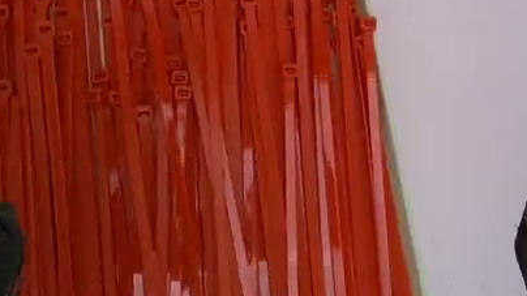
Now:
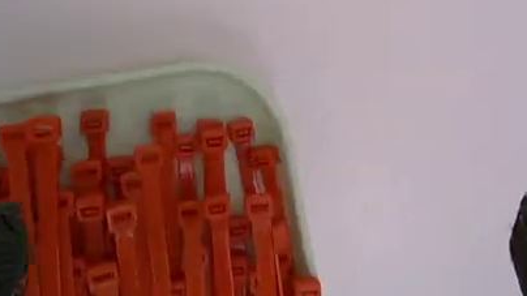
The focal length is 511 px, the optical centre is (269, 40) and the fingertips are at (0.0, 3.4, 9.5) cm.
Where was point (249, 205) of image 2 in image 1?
out of view
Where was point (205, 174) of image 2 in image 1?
out of view
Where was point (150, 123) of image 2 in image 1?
out of view
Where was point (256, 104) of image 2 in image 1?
out of view
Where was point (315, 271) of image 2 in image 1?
[372, 15]
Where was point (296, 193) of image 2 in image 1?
out of view
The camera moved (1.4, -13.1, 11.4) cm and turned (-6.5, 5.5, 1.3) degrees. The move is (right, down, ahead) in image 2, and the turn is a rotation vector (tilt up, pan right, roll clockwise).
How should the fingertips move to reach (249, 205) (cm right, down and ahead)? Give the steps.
In image 1: out of view, so can't triangulate
Estimated depth ≈ 18.1 cm
Right of the camera = (x − centre x) × depth ÷ focal length = (249 − 269) × 18.1 ÷ 511 = -0.7 cm
Down from the camera = (y − centre y) × depth ÷ focal length = (205 − 40) × 18.1 ÷ 511 = 5.8 cm
Offset = (right, down, depth) − fingertips = (-0.7, 5.8, 18.1) − (0.0, 3.4, 9.5) = (-0.7, 2.4, 8.6) cm
Is that point where the fingertips would close? no
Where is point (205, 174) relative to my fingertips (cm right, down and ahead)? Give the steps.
In image 1: out of view, so can't triangulate
Estimated depth ≈ 18.4 cm
Right of the camera = (x − centre x) × depth ÷ focal length = (205 − 269) × 18.4 ÷ 511 = -2.3 cm
Down from the camera = (y − centre y) × depth ÷ focal length = (174 − 40) × 18.4 ÷ 511 = 4.8 cm
Offset = (right, down, depth) − fingertips = (-2.3, 4.8, 18.4) − (0.0, 3.4, 9.5) = (-2.3, 1.4, 8.9) cm
Is that point where the fingertips would close? no
